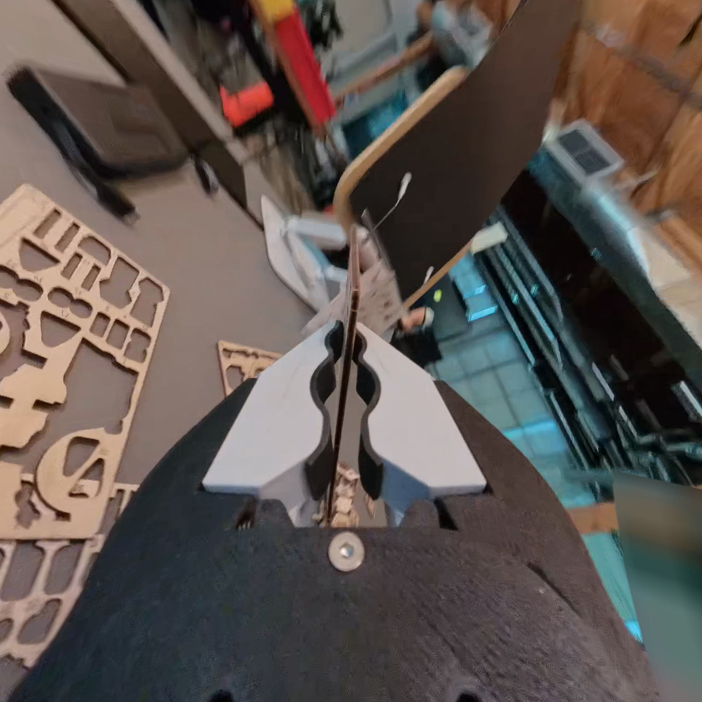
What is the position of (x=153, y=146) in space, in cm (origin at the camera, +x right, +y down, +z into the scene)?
(-16.3, -16.9, 24.3)

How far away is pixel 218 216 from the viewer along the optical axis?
1.121 feet

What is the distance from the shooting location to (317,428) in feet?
0.26

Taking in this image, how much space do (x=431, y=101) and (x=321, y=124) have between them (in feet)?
4.85

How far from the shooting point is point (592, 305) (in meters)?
4.16

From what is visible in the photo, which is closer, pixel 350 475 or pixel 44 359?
pixel 44 359

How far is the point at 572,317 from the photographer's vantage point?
448.0cm

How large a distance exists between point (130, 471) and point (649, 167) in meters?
3.88

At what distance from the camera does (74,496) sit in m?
0.13

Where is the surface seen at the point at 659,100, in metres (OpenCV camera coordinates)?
(2.661, -2.160, 2.542)

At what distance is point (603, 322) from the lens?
13.400 feet

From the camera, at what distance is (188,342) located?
23.1cm

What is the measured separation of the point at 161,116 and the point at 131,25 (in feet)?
0.50

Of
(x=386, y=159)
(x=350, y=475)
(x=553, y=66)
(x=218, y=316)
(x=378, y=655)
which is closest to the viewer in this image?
(x=378, y=655)

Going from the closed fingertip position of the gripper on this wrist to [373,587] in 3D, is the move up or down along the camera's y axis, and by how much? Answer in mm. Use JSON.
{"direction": "down", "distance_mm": 51}

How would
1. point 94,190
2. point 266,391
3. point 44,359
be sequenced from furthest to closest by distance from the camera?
point 94,190, point 44,359, point 266,391

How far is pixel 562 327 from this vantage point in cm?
456.9

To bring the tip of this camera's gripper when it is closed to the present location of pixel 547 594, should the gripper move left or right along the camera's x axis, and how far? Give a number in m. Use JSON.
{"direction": "right", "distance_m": 0.030}

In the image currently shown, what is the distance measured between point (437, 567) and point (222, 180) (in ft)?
1.51

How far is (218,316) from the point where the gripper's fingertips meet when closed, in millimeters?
178

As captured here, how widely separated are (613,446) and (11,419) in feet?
19.83

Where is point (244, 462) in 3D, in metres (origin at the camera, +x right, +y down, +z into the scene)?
(-0.025, 0.026, 0.069)

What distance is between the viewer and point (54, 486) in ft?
0.41

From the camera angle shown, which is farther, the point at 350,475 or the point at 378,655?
the point at 350,475

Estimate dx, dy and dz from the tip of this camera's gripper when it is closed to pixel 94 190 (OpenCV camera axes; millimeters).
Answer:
(-175, -95, 49)

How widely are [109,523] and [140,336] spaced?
108 mm

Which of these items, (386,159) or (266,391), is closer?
(266,391)
